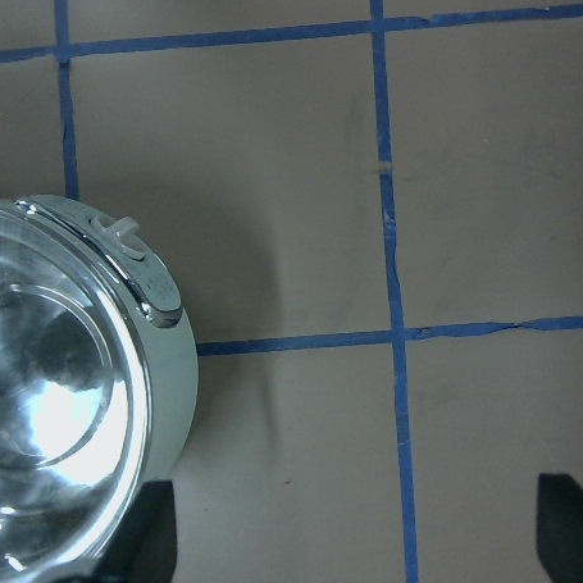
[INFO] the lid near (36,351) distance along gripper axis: 10.2in
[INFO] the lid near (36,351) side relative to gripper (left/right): left
